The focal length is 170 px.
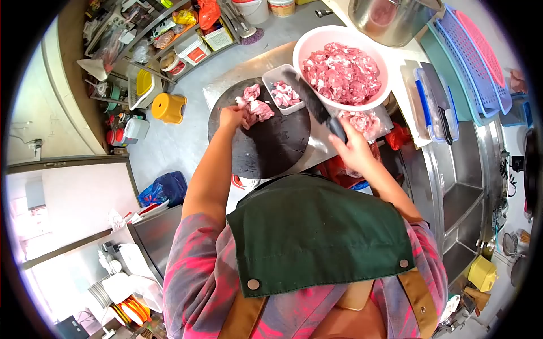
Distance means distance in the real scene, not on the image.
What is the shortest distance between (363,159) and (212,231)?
301 mm

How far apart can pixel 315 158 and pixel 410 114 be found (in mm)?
395

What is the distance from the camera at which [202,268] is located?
18.3 centimetres

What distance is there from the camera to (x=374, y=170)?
1.012ft

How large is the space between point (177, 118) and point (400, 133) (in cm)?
168.1

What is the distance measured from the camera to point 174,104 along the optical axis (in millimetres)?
1313

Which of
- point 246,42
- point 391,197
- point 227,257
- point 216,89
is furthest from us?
point 246,42

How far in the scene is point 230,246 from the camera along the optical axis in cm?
19.9

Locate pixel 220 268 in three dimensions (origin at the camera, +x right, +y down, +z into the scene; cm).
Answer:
(-6.2, 11.2, 17.3)

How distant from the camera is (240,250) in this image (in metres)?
0.19

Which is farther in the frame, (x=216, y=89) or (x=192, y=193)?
(x=216, y=89)

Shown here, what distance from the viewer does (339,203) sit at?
9.25 inches

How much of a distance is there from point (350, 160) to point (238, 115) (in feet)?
1.06

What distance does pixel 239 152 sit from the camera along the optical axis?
570 millimetres

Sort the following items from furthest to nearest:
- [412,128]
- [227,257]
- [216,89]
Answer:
[216,89]
[412,128]
[227,257]

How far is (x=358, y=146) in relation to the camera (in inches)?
12.05

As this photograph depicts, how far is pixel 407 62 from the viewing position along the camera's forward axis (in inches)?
16.18

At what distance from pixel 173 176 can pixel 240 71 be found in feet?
3.70

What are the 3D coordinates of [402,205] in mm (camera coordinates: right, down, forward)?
(274, 70, 290)

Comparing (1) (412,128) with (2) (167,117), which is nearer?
(1) (412,128)

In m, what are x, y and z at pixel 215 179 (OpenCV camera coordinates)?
(-0.118, 0.015, 0.339)

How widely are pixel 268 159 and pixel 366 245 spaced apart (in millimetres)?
411
